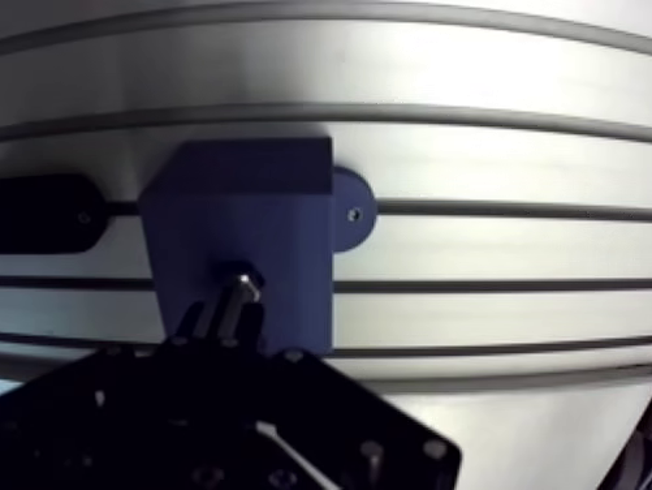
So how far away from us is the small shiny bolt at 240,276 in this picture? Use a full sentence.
The camera depth at the small shiny bolt at 240,276 is 18.9 cm.
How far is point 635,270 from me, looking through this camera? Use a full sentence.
The estimated depth of point 635,270 from the camera is 27.7 cm.
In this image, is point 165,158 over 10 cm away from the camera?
Yes
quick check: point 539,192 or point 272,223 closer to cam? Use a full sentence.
In the depth comparison of point 539,192 and point 272,223, the closer one is point 272,223.
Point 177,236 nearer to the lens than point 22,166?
Yes
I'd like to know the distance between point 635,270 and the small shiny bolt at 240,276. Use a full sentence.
The direct distance between point 635,270 and the small shiny bolt at 240,276 works out to 24.9 cm.
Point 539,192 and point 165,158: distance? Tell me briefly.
Point 539,192 and point 165,158 sit about 19.8 cm from each other.
